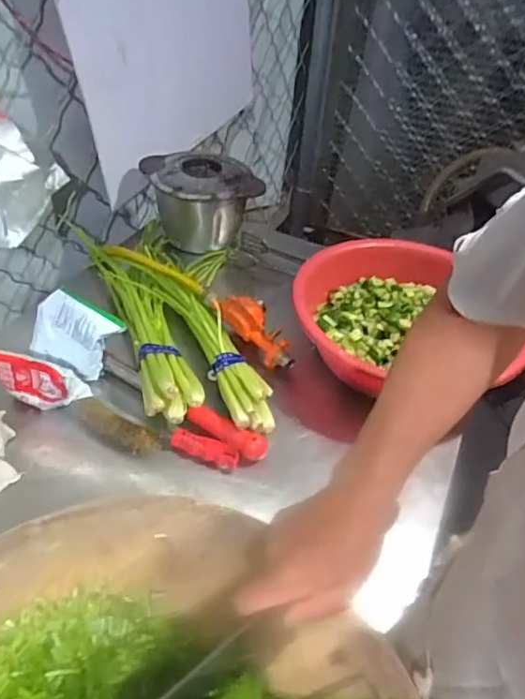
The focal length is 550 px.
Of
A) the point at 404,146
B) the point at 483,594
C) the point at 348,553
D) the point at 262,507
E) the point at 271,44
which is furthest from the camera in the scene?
the point at 404,146

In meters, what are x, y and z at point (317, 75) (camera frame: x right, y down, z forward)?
(0.158, -0.790, 1.554)

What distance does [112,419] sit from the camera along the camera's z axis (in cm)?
72.0

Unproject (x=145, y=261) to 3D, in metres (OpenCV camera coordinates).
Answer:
(-0.200, -0.151, 0.933)

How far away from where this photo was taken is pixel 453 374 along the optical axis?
421mm

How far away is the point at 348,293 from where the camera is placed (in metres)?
0.898

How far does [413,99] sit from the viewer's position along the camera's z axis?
158.7 centimetres

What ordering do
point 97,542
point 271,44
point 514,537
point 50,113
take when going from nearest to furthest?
point 514,537 → point 97,542 → point 50,113 → point 271,44

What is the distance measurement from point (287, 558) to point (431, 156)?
5.159 feet

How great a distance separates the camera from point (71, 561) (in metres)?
0.516

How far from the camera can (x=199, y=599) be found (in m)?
0.498

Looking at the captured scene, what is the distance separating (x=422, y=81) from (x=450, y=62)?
0.084m

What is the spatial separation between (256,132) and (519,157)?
70.5cm

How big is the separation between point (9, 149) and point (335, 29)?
1.012m

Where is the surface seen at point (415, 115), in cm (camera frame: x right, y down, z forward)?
(45.9, -70.1, 162.4)

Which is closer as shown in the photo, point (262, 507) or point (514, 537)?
point (514, 537)

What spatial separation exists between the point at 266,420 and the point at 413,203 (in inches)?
54.14

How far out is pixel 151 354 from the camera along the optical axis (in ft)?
2.462

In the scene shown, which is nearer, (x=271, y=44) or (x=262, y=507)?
(x=262, y=507)

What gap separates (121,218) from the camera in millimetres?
1195

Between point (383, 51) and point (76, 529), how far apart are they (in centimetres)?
147.7

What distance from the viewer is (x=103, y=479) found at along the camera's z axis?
679 mm

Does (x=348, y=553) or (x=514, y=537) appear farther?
(x=348, y=553)
